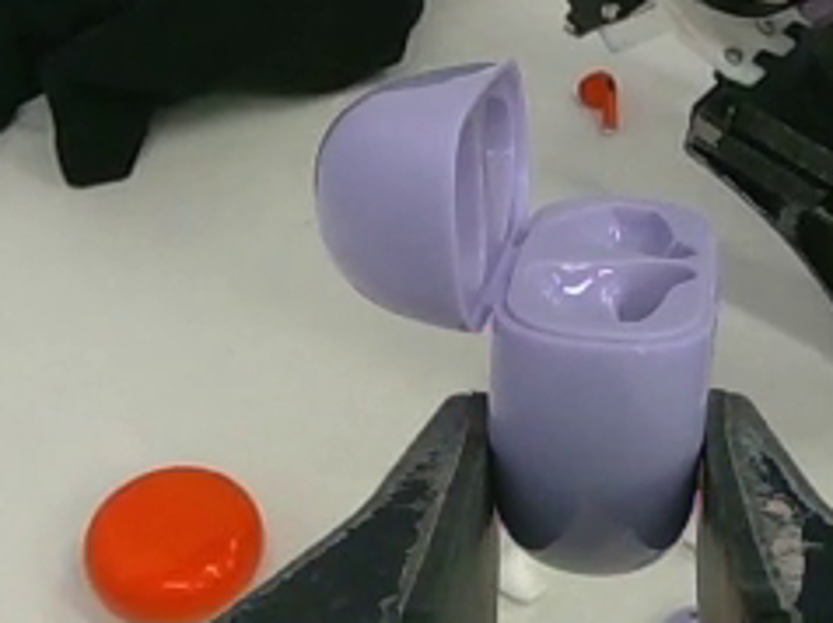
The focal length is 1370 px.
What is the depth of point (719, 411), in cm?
13.7
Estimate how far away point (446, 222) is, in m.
0.12
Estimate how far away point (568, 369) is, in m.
0.12
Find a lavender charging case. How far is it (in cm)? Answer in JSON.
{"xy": [593, 299], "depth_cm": 12.3}
